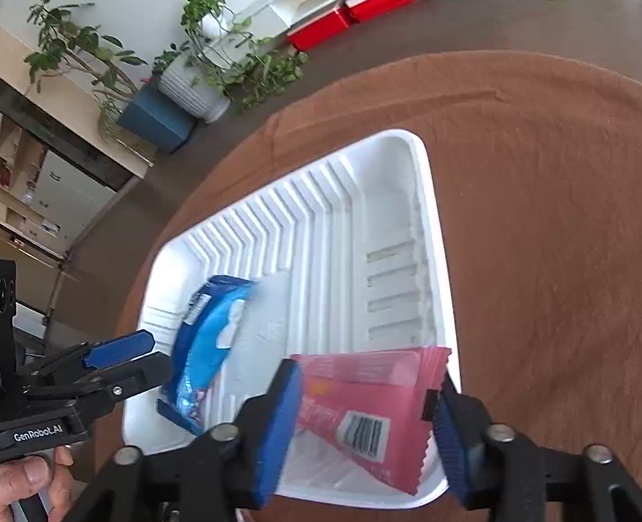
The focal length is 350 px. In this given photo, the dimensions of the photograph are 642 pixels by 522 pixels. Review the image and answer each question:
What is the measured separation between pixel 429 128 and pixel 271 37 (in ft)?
6.239

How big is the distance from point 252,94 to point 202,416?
2.086 metres

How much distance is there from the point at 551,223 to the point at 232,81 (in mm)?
2224

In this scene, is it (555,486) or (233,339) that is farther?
(233,339)

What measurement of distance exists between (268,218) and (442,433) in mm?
205

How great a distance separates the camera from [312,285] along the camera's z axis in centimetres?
21.0

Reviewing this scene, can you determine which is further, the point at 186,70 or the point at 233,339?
the point at 186,70

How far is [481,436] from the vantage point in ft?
0.221

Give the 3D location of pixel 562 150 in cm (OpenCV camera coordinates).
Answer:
(12.8, -6.3, 14.6)

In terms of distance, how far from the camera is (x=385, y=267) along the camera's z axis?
18.2cm

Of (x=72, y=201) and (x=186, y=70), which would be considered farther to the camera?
(x=72, y=201)

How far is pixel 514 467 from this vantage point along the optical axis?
54 mm

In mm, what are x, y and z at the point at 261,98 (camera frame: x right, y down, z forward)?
(-367, -954, 1847)

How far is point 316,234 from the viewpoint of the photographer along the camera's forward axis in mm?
230

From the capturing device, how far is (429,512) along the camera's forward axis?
11.1 centimetres

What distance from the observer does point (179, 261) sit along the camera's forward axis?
1.047ft

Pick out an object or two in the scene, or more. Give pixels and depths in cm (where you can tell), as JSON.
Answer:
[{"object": "brown cloth", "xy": [613, 256], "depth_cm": 11.0}, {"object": "tray", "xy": [387, 206], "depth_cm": 20.1}, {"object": "pink packet", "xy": [377, 413]}, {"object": "blue packet", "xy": [208, 340], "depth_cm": 22.0}]

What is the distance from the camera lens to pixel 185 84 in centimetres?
189.5
